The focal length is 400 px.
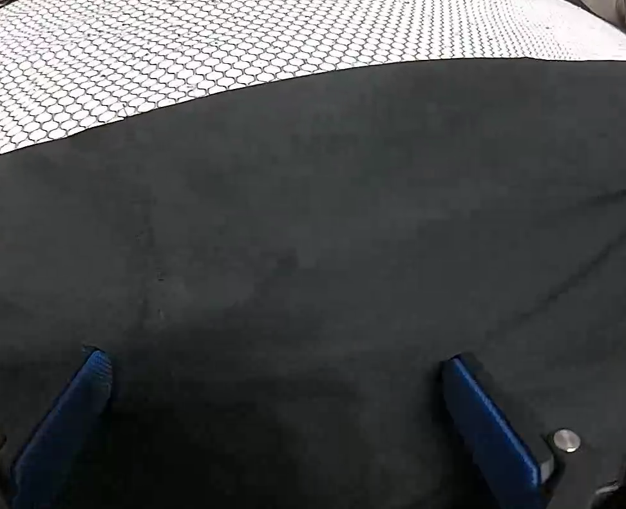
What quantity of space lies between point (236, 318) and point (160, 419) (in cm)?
3.9

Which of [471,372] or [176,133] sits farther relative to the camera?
[176,133]

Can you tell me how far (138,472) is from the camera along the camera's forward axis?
0.291 ft

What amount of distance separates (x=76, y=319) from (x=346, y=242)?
0.10 metres

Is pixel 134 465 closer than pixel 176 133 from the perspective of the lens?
Yes

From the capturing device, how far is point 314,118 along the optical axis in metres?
0.17

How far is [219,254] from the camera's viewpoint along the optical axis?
5.19 inches

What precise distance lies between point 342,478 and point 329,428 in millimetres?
15

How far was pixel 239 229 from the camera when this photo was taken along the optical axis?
138 millimetres

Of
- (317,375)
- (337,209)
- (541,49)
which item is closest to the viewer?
(317,375)

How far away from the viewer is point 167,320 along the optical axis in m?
0.12

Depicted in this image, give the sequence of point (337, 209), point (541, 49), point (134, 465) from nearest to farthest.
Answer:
point (134, 465), point (337, 209), point (541, 49)

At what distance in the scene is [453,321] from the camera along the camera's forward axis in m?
0.13

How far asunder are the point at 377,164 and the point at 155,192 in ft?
0.30

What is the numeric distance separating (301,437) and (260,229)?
0.07m

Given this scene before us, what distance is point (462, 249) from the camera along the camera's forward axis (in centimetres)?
14.3

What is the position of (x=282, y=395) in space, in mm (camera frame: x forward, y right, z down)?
(108, -8, 40)

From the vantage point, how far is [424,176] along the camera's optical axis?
161 millimetres

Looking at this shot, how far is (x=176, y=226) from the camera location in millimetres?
136

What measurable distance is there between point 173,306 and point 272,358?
35 mm

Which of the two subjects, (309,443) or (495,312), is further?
(495,312)

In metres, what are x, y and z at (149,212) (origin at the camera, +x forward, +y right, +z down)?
(0.138, -0.060, -0.015)

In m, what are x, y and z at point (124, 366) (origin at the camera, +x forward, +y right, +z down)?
(0.105, -0.055, 0.034)
